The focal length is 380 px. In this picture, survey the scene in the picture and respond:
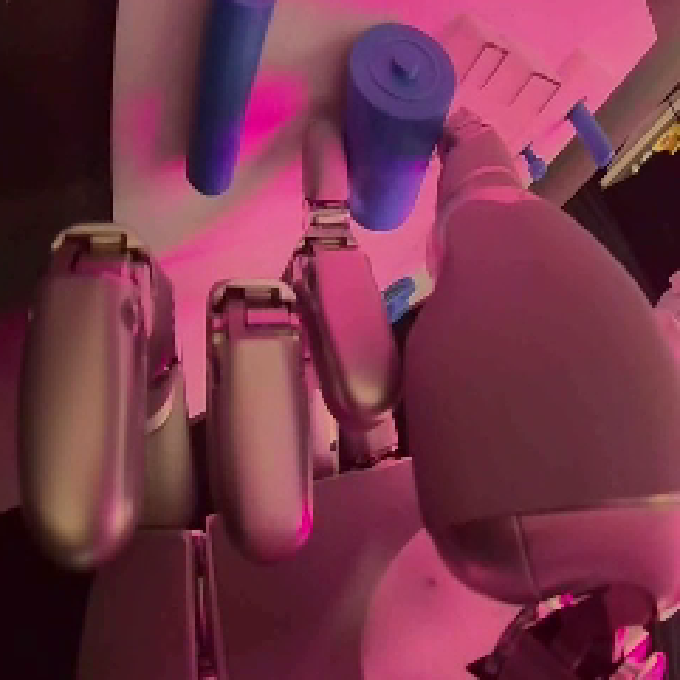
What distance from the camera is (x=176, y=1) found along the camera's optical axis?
0.209 feet

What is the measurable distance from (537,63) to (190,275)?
16.3cm

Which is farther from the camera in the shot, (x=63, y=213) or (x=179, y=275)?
(x=179, y=275)

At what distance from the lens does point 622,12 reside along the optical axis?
0.150 m

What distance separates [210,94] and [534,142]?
24.1 cm

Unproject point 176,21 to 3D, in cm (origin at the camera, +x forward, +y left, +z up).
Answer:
(6.8, 3.9, 5.4)

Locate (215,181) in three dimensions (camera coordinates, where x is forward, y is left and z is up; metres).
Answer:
(0.094, 0.034, 0.032)

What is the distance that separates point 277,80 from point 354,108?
23mm

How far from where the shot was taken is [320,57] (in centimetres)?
9.7

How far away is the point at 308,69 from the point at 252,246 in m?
0.076

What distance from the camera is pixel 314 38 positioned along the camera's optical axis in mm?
90

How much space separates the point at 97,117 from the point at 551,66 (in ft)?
0.696

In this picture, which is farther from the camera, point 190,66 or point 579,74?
point 579,74

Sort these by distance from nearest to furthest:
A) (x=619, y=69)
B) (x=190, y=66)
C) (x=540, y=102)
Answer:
(x=190, y=66), (x=540, y=102), (x=619, y=69)

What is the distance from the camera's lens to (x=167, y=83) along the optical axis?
0.079 m

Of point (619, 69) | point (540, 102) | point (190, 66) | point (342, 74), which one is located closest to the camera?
point (190, 66)

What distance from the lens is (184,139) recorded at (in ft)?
0.318

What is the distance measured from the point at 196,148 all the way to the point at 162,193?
3.0cm

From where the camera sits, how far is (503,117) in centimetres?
14.7

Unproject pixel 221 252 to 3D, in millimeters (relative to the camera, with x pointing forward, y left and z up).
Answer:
(153, 49, 27)

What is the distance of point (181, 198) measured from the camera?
11.6 cm

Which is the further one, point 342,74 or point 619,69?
point 619,69

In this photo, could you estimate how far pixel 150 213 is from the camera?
112 mm
